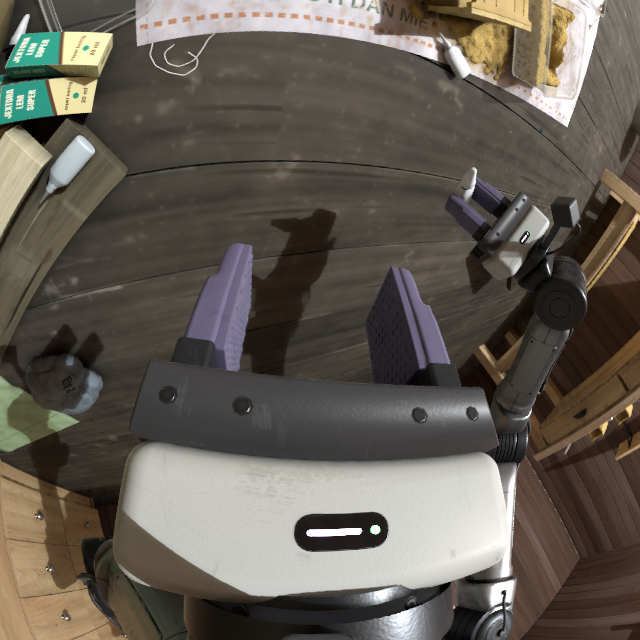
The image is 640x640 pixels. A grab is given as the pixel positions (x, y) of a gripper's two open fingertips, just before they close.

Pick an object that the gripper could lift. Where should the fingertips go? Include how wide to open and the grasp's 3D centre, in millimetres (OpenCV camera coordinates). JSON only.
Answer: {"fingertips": [[440, 61], [458, 46]], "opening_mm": 50, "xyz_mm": [192, -394, 264]}

